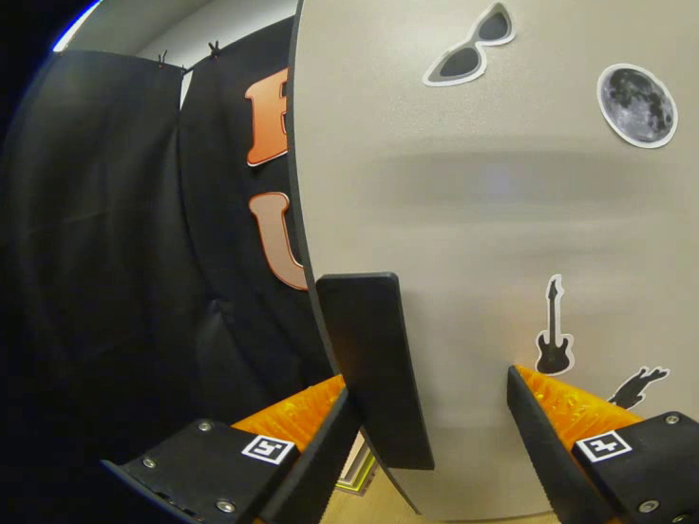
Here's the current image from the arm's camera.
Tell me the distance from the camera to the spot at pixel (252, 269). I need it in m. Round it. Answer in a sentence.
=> The camera is 0.87 m from the spot at pixel (252, 269).
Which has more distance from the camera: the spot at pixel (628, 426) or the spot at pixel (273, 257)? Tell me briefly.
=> The spot at pixel (273, 257), by depth.
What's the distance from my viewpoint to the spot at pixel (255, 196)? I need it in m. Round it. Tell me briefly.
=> Approximately 0.80 m.
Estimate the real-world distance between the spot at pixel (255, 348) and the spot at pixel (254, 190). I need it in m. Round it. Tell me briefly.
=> About 0.56 m apart.
